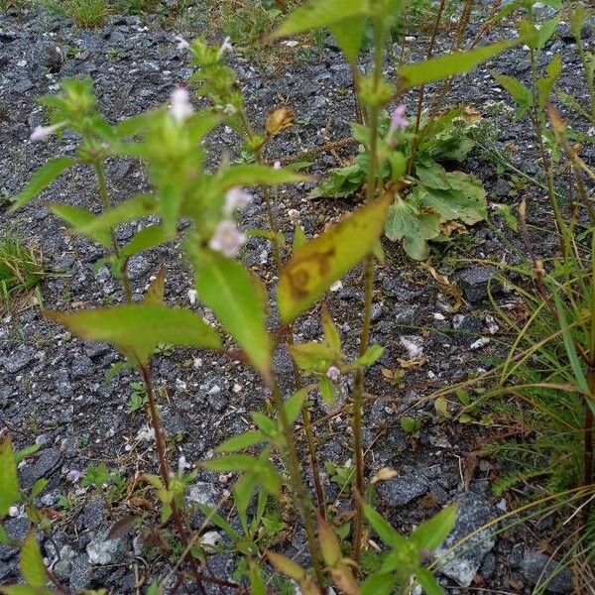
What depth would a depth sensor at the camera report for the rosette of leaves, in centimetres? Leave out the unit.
98.8

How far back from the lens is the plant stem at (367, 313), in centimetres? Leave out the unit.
53.3

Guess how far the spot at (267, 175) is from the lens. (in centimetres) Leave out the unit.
40.3

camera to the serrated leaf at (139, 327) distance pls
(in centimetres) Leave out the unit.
42.1

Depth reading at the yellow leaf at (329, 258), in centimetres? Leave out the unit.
42.5

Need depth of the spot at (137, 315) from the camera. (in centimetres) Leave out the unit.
42.3

